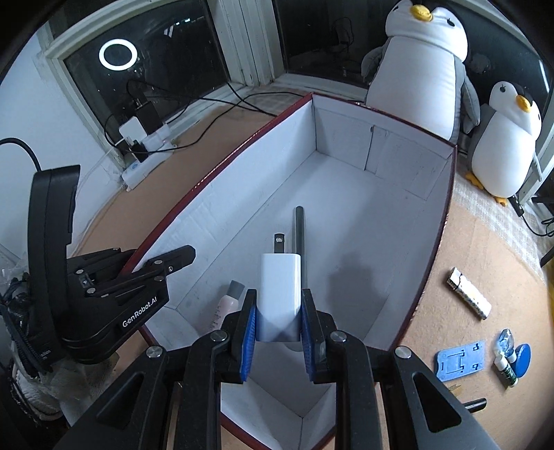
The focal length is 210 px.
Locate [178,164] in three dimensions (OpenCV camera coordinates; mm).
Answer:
(-188, -143, 354)

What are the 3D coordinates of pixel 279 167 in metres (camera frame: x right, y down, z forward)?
(0.001, -0.092, 0.258)

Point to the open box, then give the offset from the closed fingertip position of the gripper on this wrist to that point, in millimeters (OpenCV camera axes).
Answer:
(242, 180), offset (-38, -98, 82)

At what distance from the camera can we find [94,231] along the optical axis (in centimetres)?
31.9

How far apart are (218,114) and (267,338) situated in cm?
49.5

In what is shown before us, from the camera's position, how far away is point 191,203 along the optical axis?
6.65 inches

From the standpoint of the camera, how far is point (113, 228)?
1.015 feet

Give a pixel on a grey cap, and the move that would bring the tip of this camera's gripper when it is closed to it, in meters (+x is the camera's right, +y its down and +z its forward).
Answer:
(235,289), offset (-0.045, 0.014, 0.084)

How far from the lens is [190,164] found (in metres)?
0.35

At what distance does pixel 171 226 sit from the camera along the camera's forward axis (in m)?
0.16

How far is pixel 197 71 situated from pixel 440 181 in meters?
0.58

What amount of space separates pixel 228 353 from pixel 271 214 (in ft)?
0.68

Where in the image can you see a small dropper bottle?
(507,368)

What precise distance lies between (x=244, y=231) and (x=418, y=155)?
0.771ft

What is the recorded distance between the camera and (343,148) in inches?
10.76

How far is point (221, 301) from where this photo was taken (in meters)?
0.21

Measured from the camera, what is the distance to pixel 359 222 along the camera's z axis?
0.24 m

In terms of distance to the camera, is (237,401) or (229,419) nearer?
(229,419)

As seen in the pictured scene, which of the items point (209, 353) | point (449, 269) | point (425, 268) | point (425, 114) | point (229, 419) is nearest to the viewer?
point (209, 353)

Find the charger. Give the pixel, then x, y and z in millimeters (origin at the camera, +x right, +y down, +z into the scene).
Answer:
(279,294), at (1, 28, 107)

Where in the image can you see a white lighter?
(471, 294)

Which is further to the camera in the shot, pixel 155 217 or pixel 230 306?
pixel 155 217
